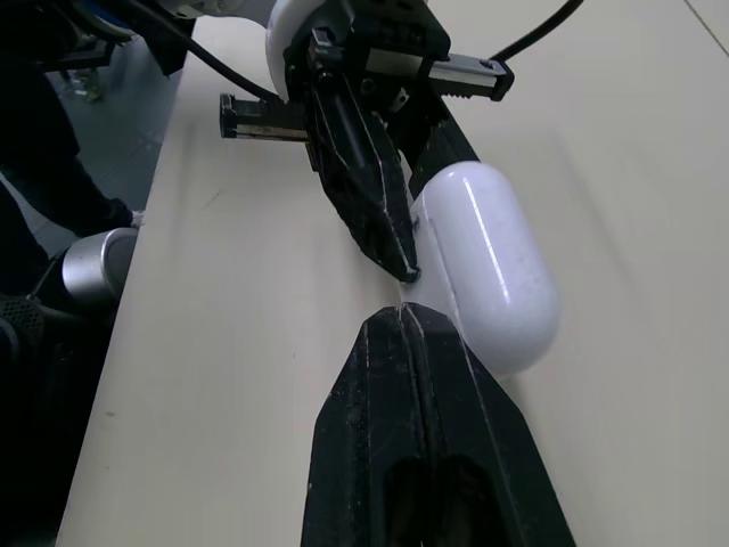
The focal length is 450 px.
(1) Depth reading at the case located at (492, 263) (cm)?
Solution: 9.8 centimeters.
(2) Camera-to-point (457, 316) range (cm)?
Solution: Point (457, 316) sits about 9.9 centimeters away.
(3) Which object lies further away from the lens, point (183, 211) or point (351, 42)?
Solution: I think point (183, 211).
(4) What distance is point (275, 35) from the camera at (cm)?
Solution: Looks like 15.3 centimeters.
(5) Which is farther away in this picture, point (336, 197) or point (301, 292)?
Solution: Point (301, 292) is the farther one.
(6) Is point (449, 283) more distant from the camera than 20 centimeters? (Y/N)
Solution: N
